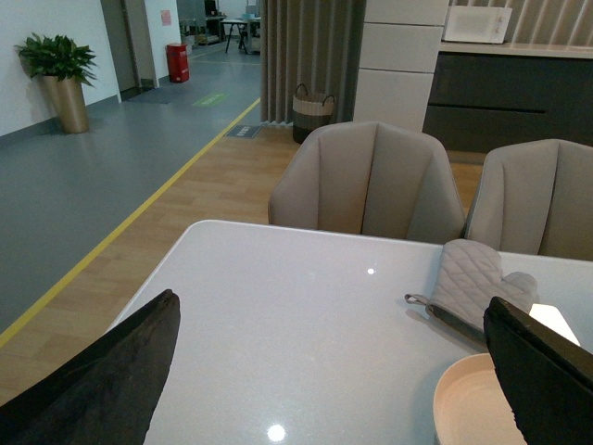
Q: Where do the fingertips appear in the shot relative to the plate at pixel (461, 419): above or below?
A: above
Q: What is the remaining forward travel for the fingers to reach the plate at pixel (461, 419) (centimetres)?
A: approximately 18.2 centimetres
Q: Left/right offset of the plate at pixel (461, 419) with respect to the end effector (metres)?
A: 0.186 metres to the right
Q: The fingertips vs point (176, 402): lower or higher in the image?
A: higher
